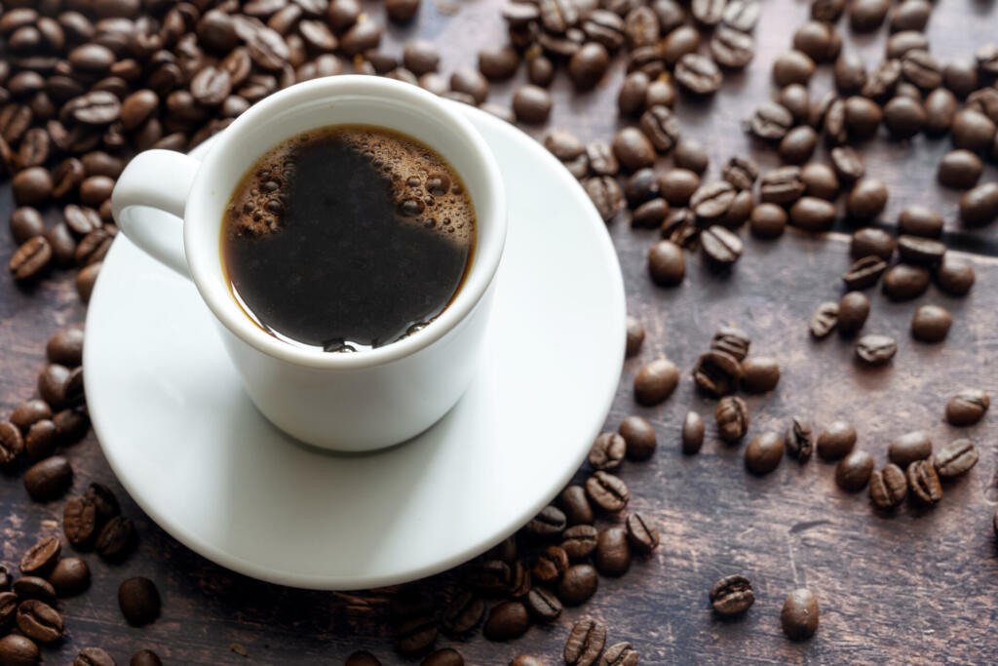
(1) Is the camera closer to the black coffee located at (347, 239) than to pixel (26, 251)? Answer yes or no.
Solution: Yes
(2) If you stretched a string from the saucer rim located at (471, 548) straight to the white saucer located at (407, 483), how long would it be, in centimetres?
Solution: 2.2
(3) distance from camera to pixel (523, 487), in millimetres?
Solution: 325
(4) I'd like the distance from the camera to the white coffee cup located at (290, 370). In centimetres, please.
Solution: 28.4
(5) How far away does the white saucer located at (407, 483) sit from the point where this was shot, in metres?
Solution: 0.324
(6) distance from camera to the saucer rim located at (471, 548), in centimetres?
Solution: 31.8
